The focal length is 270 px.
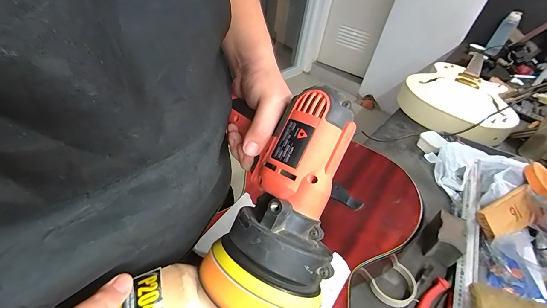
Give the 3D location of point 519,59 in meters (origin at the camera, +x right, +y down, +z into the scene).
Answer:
(1.558, -0.601, 1.698)

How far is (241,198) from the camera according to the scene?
525 mm

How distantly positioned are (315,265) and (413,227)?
1.121ft

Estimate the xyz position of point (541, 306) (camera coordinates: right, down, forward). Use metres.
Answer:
(0.444, 0.253, 0.444)

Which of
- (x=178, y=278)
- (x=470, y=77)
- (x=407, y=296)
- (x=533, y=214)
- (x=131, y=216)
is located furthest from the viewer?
(x=470, y=77)

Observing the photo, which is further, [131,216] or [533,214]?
[533,214]

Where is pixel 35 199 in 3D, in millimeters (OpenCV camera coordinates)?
(-133, 25, 150)

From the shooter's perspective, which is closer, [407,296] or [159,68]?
[159,68]

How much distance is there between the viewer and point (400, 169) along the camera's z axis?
606 mm

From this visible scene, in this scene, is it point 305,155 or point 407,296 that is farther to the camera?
point 407,296

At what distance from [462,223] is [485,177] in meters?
0.185

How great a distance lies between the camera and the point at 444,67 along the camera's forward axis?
125.5cm

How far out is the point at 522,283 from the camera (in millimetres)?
516

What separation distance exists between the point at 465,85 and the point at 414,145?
47.1 cm

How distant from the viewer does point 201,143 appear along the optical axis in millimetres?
280

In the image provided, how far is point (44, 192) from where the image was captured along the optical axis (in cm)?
14.9

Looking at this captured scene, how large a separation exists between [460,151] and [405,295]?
0.474 metres

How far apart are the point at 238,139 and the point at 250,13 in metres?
0.167

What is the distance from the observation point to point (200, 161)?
0.274 meters

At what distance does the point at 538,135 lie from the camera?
3.074 ft

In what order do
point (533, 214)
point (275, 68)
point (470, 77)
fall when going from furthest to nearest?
point (470, 77) > point (533, 214) > point (275, 68)

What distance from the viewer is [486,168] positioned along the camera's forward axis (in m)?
0.739

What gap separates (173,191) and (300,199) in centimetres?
11.9
